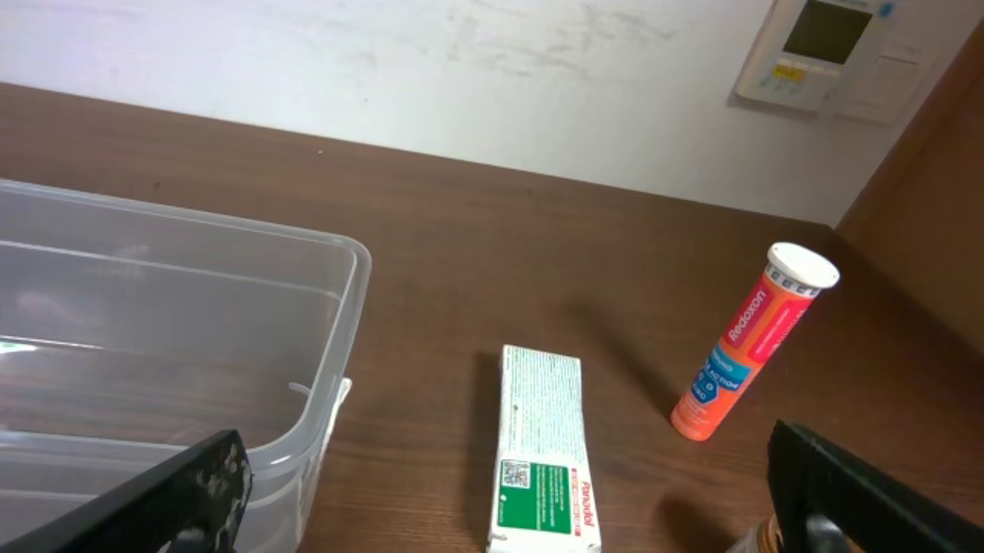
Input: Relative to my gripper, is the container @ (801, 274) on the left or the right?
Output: right
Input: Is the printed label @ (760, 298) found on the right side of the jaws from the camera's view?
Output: yes
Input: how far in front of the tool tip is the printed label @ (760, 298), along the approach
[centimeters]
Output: 16.4 cm
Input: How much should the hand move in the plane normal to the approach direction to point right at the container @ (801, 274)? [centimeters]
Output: right: 15.4 cm, then down: 3.0 cm
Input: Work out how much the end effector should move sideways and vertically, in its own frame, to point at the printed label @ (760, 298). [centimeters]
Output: right: 14.4 cm, then down: 5.0 cm
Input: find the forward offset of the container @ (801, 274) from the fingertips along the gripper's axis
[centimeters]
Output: 15.2 cm
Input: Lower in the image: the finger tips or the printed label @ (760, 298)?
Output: the finger tips
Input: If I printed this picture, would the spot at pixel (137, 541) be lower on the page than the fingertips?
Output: yes
